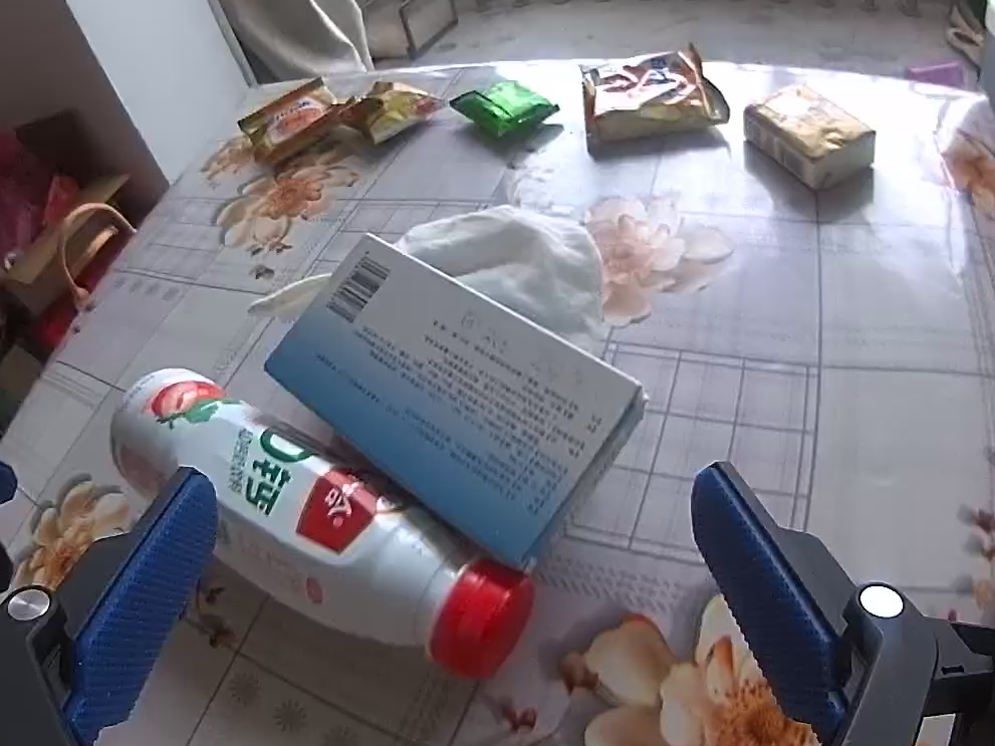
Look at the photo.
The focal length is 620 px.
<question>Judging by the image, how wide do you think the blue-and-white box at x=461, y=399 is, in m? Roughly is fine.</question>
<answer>0.07</answer>
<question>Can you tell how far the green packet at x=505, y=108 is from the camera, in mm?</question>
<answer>425</answer>
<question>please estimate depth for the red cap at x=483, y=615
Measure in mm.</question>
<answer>169</answer>
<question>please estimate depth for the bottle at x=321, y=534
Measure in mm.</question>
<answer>189</answer>
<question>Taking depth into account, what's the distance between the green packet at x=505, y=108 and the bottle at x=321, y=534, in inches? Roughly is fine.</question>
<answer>13</answer>
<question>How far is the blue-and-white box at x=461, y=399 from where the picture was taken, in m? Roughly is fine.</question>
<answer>0.21</answer>
